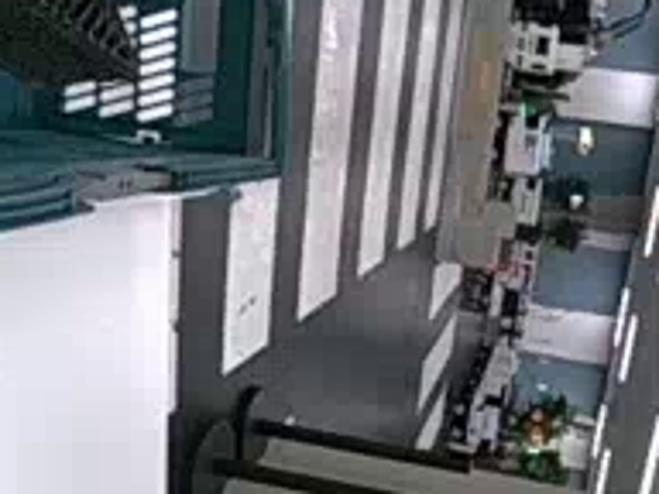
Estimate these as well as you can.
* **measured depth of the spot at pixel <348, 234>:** 394 cm.
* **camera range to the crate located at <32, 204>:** 27 cm.
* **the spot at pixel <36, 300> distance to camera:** 52 cm.
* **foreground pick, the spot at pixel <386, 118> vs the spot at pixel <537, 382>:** The spot at pixel <386, 118>.
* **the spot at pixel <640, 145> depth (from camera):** 1315 cm.
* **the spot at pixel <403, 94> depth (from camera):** 460 cm.
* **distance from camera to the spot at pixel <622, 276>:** 1340 cm.
